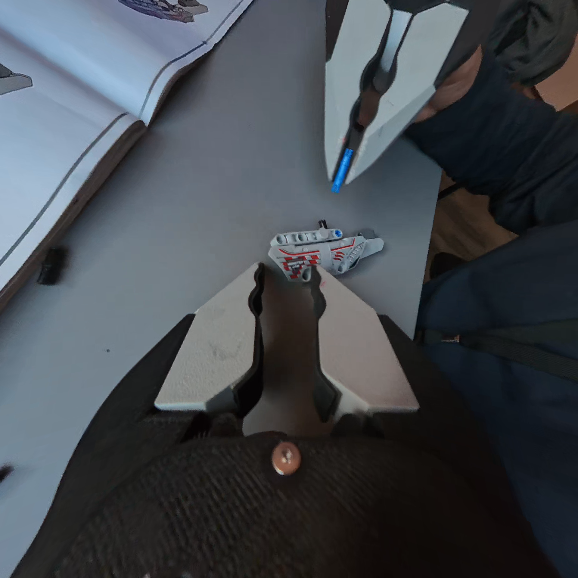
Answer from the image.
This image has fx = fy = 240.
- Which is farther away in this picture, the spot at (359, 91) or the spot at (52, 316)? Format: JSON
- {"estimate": "spot at (359, 91)"}
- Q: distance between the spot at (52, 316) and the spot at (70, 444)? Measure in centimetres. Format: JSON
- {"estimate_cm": 5.3}
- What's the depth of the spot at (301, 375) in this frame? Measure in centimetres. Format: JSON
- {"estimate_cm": 15.2}
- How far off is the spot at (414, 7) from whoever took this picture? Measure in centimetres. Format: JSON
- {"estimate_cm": 14.1}
